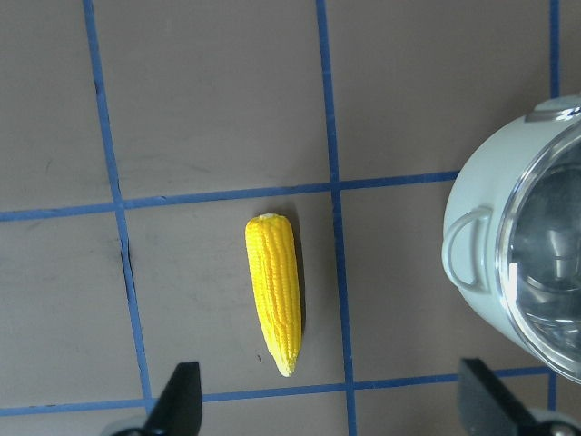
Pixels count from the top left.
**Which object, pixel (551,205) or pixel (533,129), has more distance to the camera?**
Pixel (551,205).

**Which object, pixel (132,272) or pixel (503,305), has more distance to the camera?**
Pixel (132,272).

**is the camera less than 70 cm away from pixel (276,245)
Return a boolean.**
True

